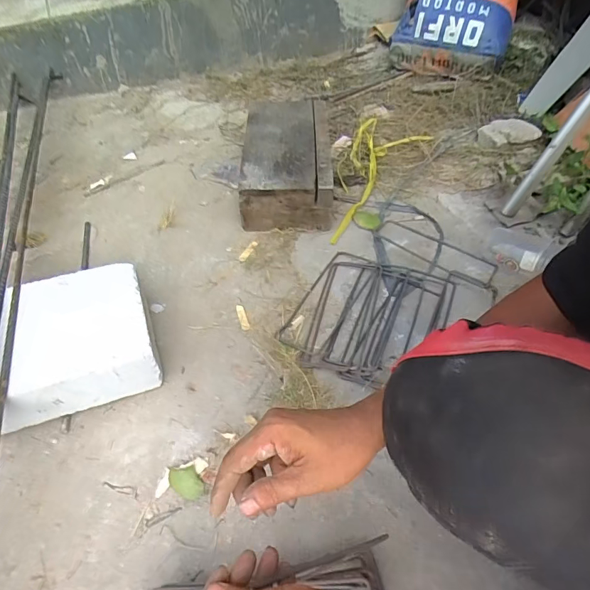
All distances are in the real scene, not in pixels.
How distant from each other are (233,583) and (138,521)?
30.4 cm

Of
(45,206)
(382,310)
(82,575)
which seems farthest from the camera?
(45,206)

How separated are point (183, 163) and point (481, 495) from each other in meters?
1.048

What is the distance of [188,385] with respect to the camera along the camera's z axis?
67.7 centimetres

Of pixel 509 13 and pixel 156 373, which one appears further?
pixel 509 13

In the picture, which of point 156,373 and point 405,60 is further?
point 405,60

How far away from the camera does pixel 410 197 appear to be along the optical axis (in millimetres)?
945

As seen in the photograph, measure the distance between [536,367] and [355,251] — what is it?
659 millimetres

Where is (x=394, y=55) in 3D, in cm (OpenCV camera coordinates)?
(32.0, -77.1, 132.5)

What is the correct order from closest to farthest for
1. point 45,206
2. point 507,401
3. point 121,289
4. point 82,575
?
point 507,401, point 82,575, point 121,289, point 45,206

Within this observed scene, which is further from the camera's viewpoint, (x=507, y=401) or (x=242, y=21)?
(x=242, y=21)

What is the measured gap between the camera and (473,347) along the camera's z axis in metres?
0.224

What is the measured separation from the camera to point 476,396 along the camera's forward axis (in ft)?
0.659

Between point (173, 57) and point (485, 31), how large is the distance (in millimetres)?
977

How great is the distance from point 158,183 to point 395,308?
0.657 m

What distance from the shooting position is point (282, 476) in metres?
0.334

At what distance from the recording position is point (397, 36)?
1271 mm

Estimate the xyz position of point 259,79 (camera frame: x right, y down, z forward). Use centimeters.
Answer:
(-12.0, -73.4, 140.2)

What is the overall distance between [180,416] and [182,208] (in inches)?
19.00

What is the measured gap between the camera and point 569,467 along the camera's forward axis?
185 mm

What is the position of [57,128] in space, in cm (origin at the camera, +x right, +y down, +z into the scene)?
(-71.0, -49.8, 122.7)

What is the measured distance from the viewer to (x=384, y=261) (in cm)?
81.0

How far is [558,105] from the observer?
1.116 metres
